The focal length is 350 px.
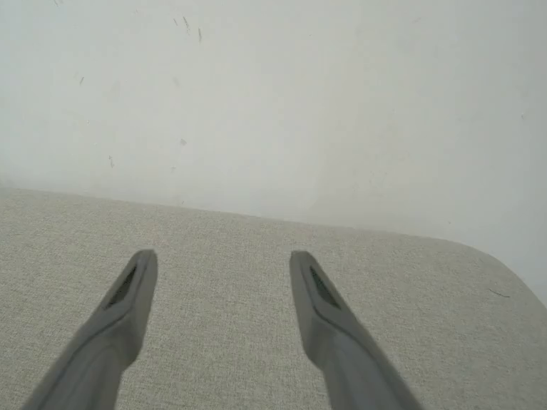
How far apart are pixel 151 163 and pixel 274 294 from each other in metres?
0.35

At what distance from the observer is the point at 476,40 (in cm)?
46.4

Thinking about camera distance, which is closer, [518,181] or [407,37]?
[407,37]

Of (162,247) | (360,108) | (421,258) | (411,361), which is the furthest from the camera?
(360,108)

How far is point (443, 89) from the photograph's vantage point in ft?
1.63

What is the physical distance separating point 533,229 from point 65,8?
2.529 feet

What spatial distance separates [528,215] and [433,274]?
0.30 meters

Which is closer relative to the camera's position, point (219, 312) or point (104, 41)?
point (219, 312)

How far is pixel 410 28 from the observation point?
459mm

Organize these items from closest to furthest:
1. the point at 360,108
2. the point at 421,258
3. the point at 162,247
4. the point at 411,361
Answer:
the point at 411,361, the point at 162,247, the point at 421,258, the point at 360,108

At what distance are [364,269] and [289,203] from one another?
230mm

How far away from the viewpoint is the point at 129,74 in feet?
1.61

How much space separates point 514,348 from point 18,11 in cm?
69.7

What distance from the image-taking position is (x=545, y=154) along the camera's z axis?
540mm

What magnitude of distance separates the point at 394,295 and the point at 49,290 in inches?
12.36

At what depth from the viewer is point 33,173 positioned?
57.9 centimetres

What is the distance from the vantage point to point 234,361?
0.822 ft

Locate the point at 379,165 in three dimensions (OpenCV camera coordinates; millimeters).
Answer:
(155, -59, 555)

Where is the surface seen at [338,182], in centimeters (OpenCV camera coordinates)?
(9.9, -3.4, 57.2)

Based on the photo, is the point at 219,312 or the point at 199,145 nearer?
the point at 219,312

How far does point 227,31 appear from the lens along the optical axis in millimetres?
461

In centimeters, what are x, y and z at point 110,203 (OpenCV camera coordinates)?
(-21.5, -0.2, 44.3)

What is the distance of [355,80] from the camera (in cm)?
49.2
